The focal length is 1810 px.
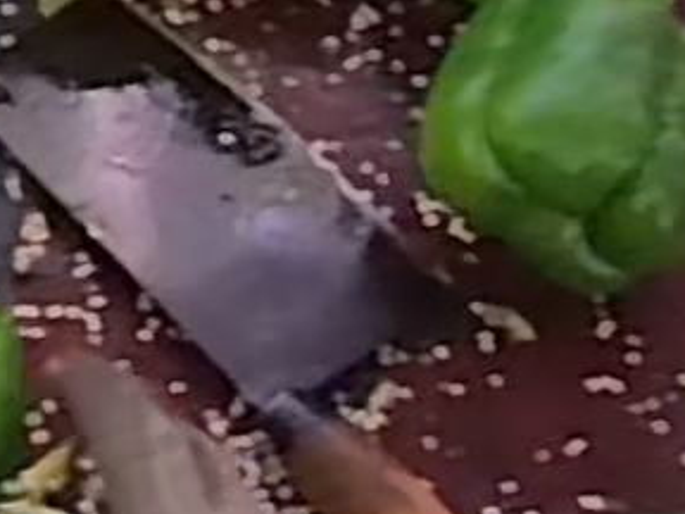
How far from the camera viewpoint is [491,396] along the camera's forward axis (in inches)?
24.24

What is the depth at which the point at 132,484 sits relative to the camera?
0.43m

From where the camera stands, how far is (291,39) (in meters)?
0.69

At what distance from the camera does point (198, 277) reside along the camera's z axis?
622 millimetres

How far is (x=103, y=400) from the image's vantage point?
45.5 centimetres

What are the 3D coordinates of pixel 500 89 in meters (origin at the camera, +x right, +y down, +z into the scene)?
(0.051, -0.054, 0.599)

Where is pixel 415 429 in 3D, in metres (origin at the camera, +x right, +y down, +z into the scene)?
(0.024, 0.058, 0.614)

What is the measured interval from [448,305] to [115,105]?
14.0cm

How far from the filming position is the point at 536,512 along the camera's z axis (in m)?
0.61

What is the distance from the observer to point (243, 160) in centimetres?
65.6

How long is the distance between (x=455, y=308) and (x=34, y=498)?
0.16 meters

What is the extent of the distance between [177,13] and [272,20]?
0.04 meters

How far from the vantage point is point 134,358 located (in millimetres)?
619

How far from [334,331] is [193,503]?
0.20 metres

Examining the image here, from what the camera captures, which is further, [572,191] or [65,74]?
[65,74]

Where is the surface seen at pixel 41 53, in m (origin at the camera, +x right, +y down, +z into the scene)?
(-0.111, -0.076, 0.665)

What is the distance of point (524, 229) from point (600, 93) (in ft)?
0.18

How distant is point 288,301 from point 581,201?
10.3cm

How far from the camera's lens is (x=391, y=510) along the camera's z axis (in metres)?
0.57
